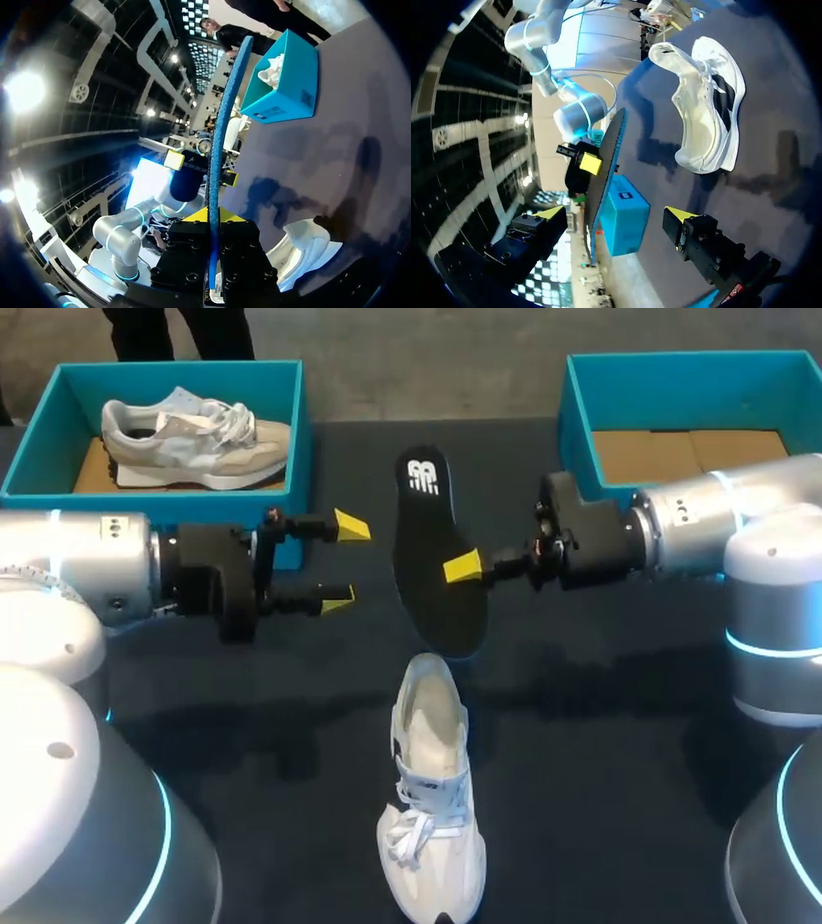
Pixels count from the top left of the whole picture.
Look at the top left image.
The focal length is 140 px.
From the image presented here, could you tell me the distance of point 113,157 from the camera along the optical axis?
4.431 meters

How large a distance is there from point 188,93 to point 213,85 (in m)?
1.519

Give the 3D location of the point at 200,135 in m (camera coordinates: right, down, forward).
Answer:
(-0.383, -0.603, 3.527)

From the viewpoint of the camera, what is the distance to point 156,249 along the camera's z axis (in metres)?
2.371

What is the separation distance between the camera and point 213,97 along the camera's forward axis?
6.819m

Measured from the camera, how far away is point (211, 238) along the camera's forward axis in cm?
8.4

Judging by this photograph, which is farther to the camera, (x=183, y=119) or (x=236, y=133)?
(x=183, y=119)

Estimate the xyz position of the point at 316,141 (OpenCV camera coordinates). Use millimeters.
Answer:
(262, -41, 275)

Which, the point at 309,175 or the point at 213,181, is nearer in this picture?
the point at 213,181

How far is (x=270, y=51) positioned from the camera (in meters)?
0.407

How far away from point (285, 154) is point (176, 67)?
25.010 feet

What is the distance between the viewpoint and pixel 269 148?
0.524m

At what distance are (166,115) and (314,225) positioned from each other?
7.542 meters

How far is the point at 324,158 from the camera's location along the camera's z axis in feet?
0.770

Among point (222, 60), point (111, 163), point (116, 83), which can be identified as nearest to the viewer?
point (116, 83)

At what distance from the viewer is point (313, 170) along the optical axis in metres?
0.262

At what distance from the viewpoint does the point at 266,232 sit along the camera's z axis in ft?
1.146

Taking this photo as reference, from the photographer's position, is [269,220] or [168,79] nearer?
[269,220]

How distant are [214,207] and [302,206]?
0.934ft

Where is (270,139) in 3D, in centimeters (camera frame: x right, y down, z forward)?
(23.8, -8.0, 53.5)

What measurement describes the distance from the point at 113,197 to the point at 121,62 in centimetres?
558.3

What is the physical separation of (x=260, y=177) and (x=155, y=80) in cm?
650.9

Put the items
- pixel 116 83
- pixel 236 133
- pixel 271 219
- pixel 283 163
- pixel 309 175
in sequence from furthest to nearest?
pixel 116 83
pixel 236 133
pixel 283 163
pixel 271 219
pixel 309 175
